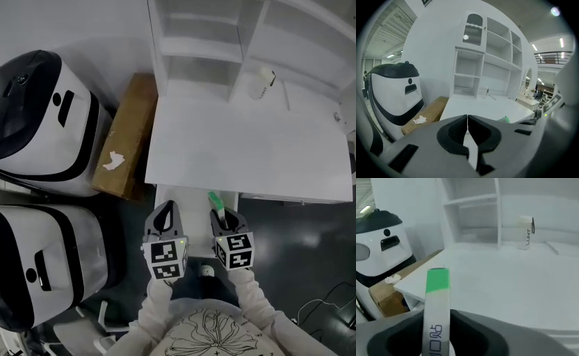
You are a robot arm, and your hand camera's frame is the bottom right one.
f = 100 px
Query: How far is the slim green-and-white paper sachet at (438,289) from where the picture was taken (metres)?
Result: Approximately 0.099 metres.
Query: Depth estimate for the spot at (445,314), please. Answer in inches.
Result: Approximately 3.6 inches.
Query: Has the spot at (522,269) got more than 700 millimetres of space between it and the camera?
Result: No.
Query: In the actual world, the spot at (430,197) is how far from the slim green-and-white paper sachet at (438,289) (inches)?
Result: Approximately 34.6 inches.
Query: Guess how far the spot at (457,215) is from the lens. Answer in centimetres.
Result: Approximately 63.7 centimetres.
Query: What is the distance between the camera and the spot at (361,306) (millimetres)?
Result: Approximately 625 millimetres.
